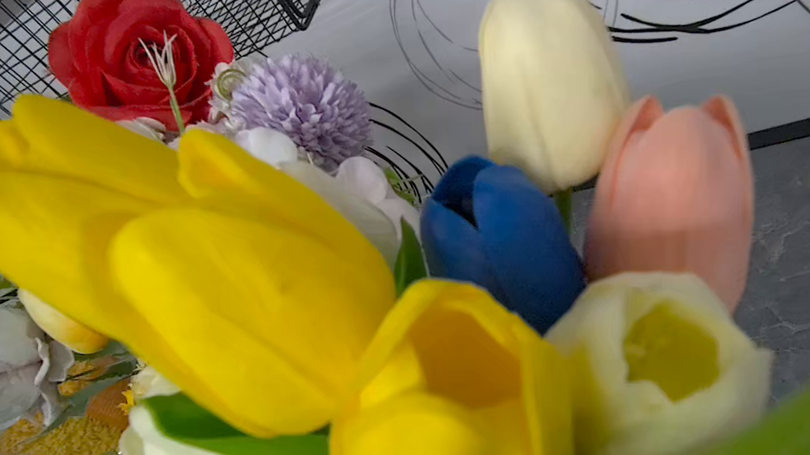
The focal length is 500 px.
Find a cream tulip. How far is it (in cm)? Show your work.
Pixel: (553, 80)
Endpoints: (482, 89), (621, 67)
Apparent span = √((621 − 482)² + (89 − 67)²) = 141 px
Physical span ≈ 2.9 cm
Distance = focal length × physical span ÷ apparent span = 500 × 2.9 ÷ 141 = 10.3 cm
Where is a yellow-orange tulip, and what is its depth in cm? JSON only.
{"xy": [182, 250], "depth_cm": 6.6}
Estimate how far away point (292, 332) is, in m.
0.070
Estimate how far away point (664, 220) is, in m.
0.089
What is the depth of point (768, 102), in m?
0.454
